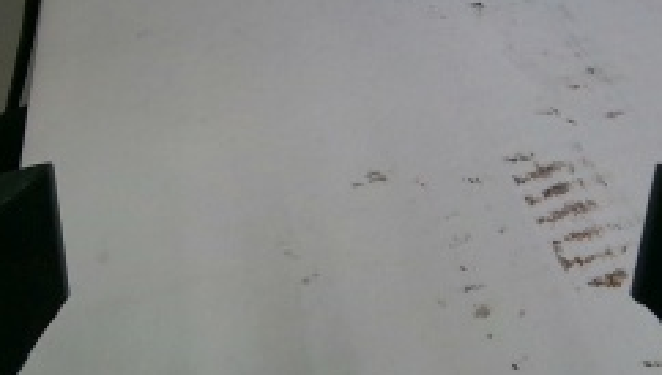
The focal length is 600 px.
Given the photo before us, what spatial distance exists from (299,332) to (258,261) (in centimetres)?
3.5

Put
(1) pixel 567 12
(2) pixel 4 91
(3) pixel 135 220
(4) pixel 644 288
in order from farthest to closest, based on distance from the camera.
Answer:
1. (2) pixel 4 91
2. (1) pixel 567 12
3. (3) pixel 135 220
4. (4) pixel 644 288

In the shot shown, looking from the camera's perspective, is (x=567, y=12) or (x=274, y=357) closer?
(x=274, y=357)

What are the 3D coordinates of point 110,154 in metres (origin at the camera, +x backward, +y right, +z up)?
(-0.282, -0.107, 0.016)

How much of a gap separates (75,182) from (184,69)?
0.087 m

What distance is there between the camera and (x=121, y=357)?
223mm

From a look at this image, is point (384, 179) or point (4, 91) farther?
point (4, 91)

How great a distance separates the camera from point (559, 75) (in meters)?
0.316

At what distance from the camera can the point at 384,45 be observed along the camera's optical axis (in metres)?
0.331

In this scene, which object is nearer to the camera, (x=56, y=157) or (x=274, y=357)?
(x=274, y=357)

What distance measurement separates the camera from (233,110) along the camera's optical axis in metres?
0.299

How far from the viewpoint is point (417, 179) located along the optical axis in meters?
0.274

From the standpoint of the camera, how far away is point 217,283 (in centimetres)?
24.2

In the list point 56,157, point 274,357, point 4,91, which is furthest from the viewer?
point 4,91

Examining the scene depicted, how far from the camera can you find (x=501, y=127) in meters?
0.294

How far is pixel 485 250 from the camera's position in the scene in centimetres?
25.3

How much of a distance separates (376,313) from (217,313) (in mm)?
62

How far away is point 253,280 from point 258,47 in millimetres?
144

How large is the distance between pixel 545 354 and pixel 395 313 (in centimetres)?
5.6

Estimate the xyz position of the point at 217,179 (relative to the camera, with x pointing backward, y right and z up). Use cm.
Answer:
(-27.3, -5.3, 0.4)

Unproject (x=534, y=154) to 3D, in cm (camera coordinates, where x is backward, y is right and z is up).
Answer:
(-28.4, 9.5, 1.6)

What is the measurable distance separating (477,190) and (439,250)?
0.037 m

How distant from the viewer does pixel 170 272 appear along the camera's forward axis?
0.245 m
